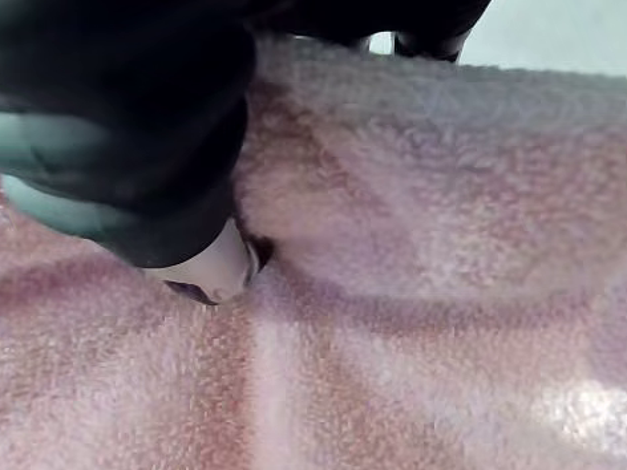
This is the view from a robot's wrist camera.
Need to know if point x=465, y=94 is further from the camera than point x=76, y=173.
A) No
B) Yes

B

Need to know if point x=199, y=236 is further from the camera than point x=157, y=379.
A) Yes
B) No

B

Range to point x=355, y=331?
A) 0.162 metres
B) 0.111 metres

B

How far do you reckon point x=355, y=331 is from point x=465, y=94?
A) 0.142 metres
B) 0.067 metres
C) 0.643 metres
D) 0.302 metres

B

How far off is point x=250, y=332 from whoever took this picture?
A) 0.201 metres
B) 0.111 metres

B

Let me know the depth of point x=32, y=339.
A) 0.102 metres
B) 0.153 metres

A

